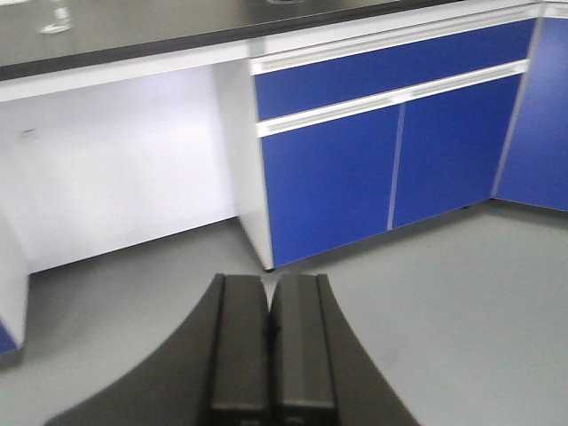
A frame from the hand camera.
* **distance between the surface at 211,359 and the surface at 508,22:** 1.22 m
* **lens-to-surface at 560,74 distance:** 1.13 m
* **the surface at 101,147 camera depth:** 1.22 m
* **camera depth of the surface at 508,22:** 1.06 m
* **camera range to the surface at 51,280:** 1.40 m
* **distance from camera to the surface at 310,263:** 1.30 m
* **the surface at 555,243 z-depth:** 1.36 m
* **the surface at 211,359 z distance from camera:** 0.08 m
